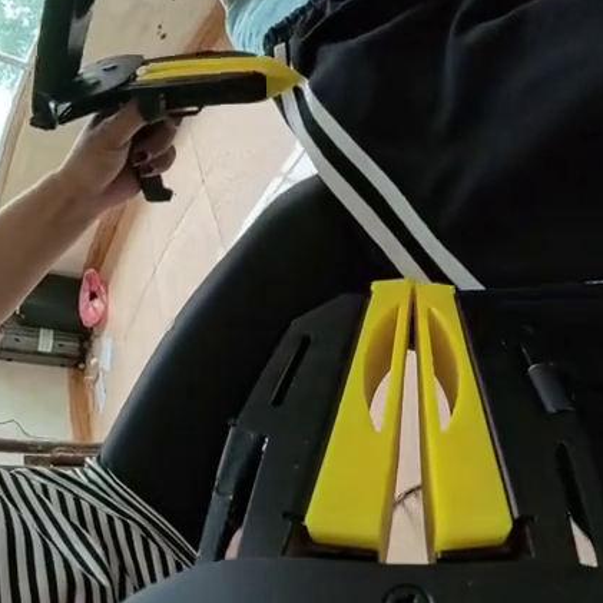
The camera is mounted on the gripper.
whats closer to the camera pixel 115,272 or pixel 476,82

pixel 476,82

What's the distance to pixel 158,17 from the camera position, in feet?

approximately 8.7 ft

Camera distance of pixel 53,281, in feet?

approximately 11.7 ft

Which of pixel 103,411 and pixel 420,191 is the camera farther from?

pixel 103,411

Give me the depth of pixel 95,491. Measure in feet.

approximately 1.1 ft

